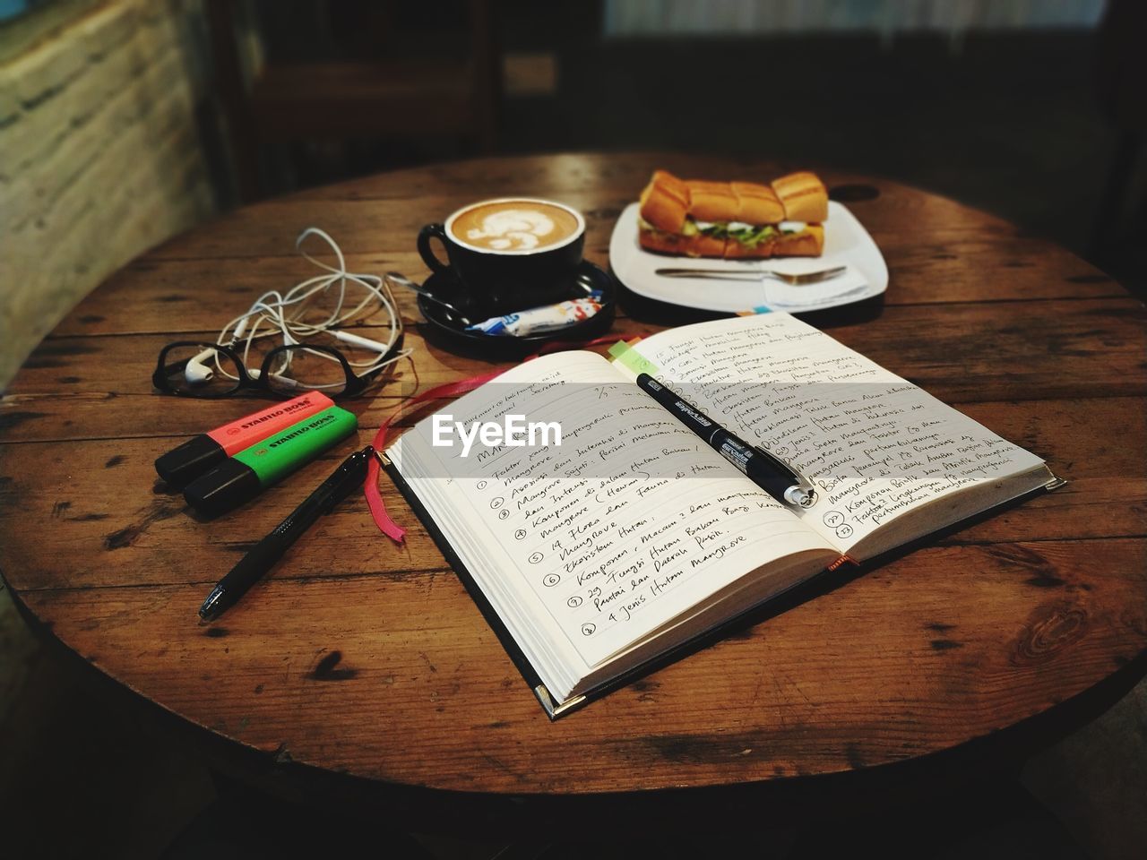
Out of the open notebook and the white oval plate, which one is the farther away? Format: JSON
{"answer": "white oval plate"}
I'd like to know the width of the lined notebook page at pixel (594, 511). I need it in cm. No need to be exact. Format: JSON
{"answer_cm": 13}
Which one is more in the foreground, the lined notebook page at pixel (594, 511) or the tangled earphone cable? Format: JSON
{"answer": "lined notebook page"}
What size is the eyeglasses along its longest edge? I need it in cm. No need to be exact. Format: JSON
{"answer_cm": 13}
